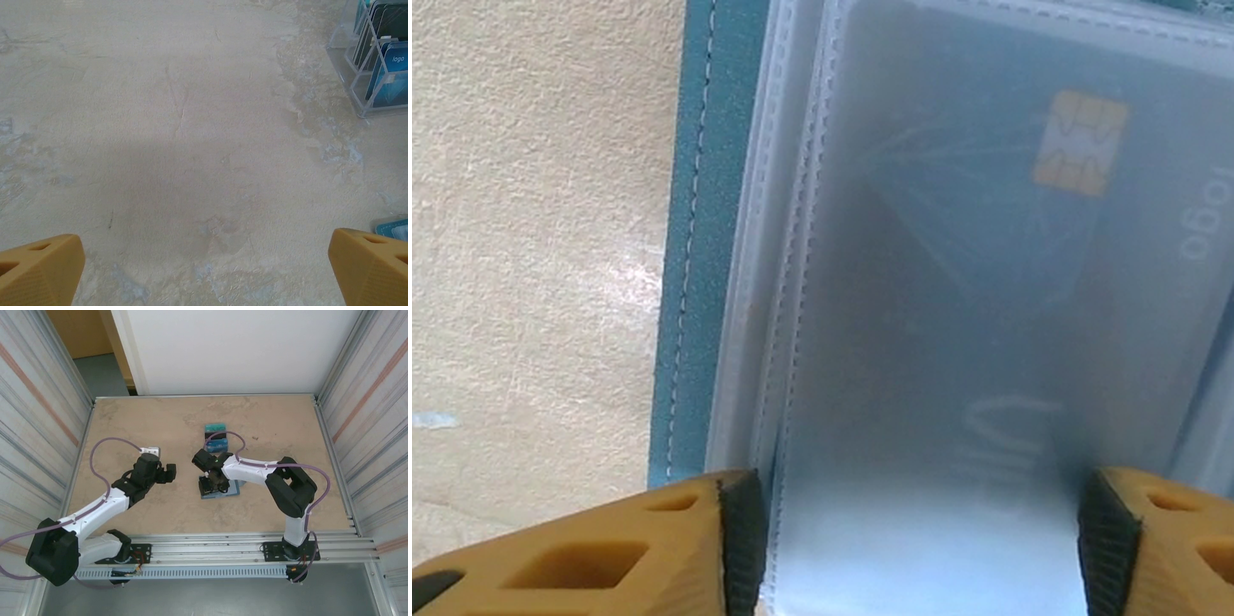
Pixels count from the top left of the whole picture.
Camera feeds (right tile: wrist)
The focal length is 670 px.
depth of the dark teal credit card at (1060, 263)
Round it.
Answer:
approx. 3 in
